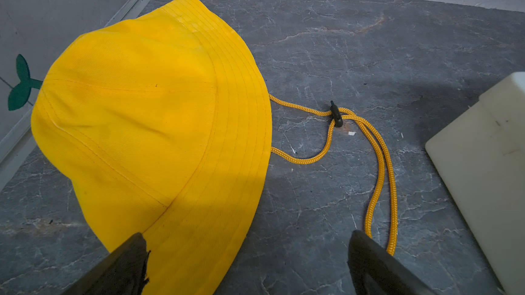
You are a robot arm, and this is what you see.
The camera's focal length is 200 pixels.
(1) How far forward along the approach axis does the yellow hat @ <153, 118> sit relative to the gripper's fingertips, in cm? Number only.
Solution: 8.6
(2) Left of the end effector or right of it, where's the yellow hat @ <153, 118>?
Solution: left
